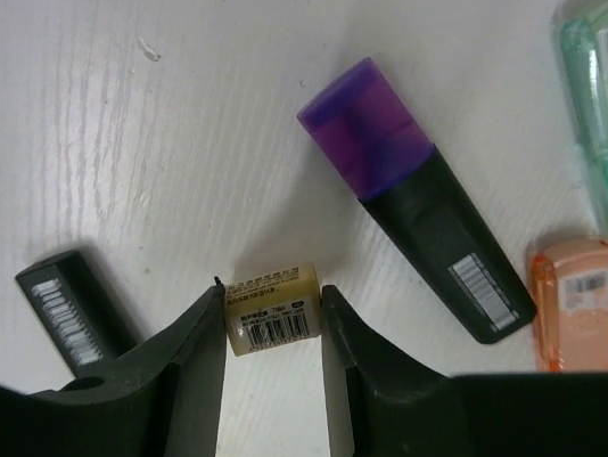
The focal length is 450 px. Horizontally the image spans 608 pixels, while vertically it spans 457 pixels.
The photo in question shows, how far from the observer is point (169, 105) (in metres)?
0.134

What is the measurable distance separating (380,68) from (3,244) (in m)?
0.137

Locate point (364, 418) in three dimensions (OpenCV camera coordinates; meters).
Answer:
(0.009, 0.027, 0.064)

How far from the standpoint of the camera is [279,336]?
13.8 centimetres

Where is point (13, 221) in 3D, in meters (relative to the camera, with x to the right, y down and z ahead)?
(-0.098, -0.002, 0.147)

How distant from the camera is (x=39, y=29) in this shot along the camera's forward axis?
12.6 cm

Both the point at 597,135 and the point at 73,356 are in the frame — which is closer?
the point at 597,135

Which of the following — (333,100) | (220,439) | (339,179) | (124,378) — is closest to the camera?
(124,378)

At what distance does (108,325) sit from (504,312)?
0.442ft

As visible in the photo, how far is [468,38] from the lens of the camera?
0.423 feet

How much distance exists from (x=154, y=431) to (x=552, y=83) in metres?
0.138

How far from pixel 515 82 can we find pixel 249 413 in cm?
15.2

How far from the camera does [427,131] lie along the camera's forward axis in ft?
0.455

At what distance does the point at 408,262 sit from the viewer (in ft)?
0.510

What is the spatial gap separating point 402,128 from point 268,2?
51 mm

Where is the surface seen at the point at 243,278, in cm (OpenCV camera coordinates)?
(-2.1, 1.7, 15.7)

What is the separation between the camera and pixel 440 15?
12.7cm

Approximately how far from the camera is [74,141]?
5.42 inches

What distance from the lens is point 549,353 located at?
16.0cm

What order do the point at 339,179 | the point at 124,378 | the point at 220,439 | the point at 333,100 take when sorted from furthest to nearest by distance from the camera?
the point at 220,439 > the point at 339,179 > the point at 333,100 > the point at 124,378

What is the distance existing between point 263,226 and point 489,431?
0.121m

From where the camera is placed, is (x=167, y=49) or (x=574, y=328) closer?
(x=167, y=49)

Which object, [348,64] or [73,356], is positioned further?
[73,356]
